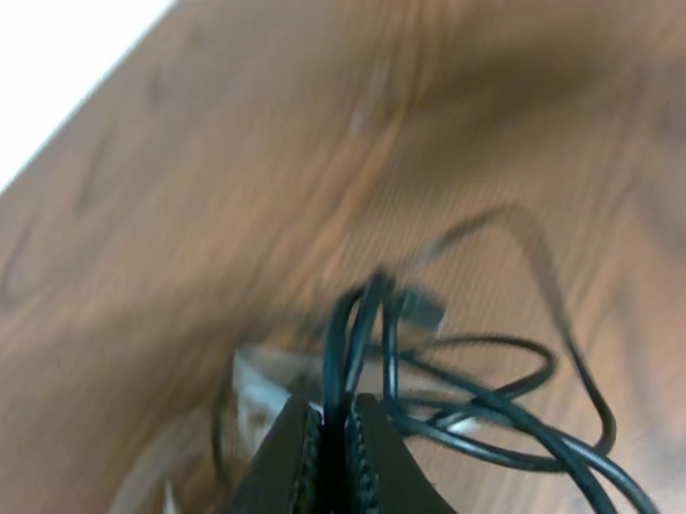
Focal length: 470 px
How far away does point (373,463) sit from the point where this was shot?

2.6 in

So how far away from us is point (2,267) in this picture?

15.4 in

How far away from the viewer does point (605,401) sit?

10.6 in

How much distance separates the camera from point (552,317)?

11.7 in

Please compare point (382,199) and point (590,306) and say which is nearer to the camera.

Point (590,306)

